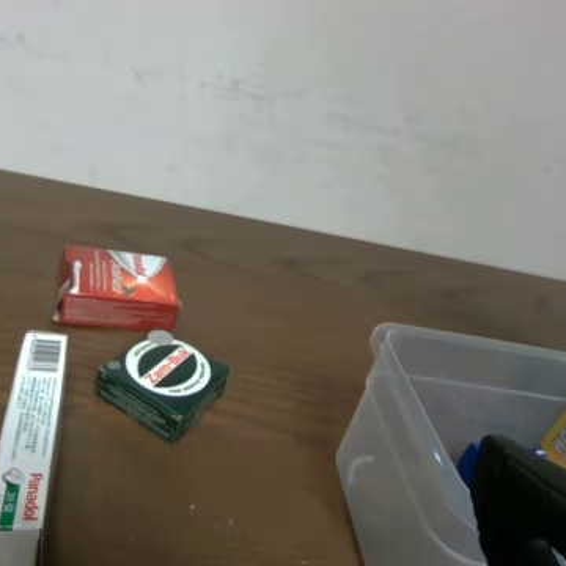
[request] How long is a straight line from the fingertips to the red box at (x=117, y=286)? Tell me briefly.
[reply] About 30.1 centimetres from the red box at (x=117, y=286).
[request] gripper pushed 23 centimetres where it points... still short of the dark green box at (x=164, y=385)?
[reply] no
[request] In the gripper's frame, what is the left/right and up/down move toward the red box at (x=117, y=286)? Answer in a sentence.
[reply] In the gripper frame, pointing the fingers straight at the red box at (x=117, y=286) calls for a shift of 7.6 centimetres left and 9.9 centimetres down.
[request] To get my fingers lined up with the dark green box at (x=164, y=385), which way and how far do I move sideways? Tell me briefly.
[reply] 3.3 centimetres left, approximately.
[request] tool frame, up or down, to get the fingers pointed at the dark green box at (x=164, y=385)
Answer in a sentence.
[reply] In the end effector's frame, the vertical direction toward the dark green box at (x=164, y=385) is down.
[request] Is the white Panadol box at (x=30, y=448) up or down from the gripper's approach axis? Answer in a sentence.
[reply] In the gripper's frame, the vertical direction toward the white Panadol box at (x=30, y=448) is down.
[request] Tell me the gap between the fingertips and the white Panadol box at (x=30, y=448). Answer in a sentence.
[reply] The fingertips are 16.0 centimetres from the white Panadol box at (x=30, y=448).
